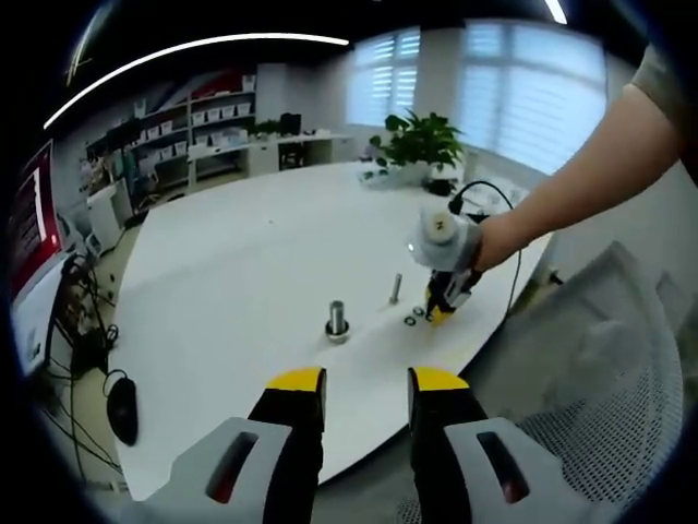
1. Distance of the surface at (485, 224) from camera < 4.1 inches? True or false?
False
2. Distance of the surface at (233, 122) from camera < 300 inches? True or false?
True
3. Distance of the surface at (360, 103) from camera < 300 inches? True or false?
True
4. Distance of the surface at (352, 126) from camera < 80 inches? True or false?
False
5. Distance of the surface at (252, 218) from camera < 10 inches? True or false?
False
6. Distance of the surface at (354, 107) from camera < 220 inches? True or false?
True
